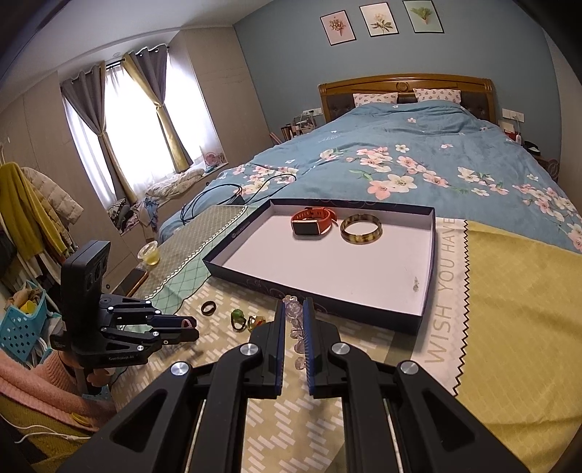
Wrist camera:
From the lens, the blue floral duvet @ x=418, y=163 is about six hundred sixty-six millimetres away.
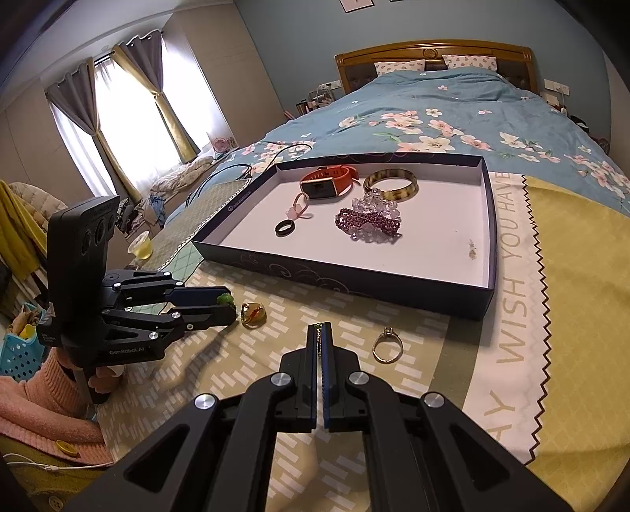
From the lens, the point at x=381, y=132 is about five hundred twenty millimetres away.
